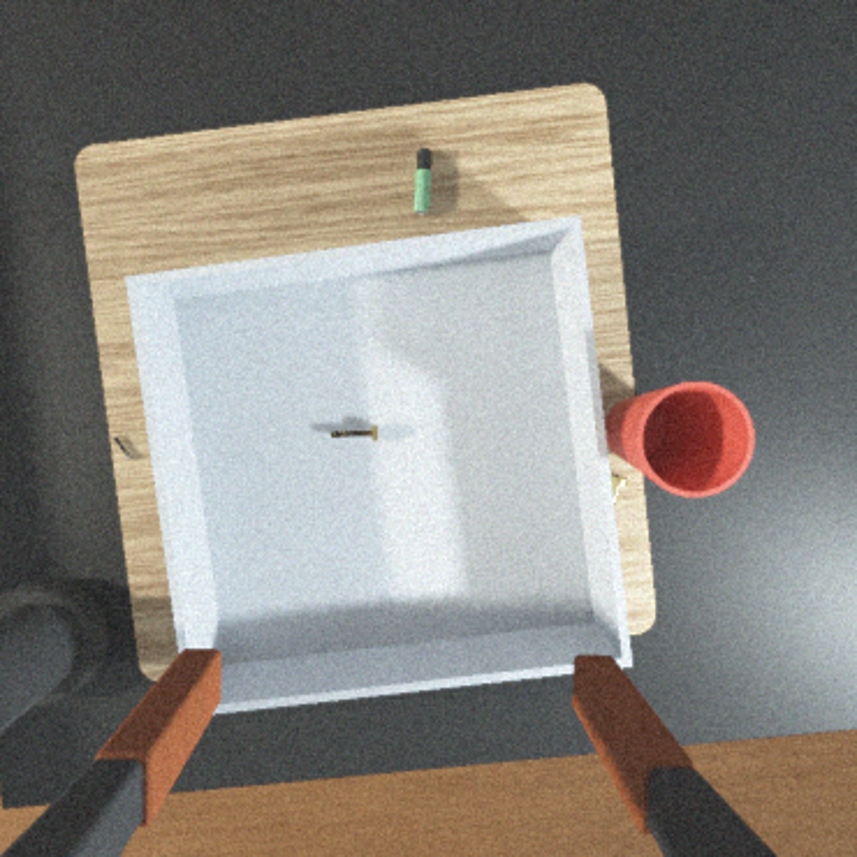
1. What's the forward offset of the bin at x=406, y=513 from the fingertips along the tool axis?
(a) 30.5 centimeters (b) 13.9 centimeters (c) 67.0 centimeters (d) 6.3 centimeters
(a) 30.5 centimeters
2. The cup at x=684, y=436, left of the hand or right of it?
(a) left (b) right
(b) right
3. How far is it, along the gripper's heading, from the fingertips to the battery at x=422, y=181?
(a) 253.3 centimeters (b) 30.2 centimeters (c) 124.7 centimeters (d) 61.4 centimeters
(b) 30.2 centimeters
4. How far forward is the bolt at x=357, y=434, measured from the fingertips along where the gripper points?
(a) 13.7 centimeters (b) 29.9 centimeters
(b) 29.9 centimeters
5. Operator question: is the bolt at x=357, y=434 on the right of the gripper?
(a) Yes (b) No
(b) No
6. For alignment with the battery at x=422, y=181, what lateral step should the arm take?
right by 1.5 centimeters
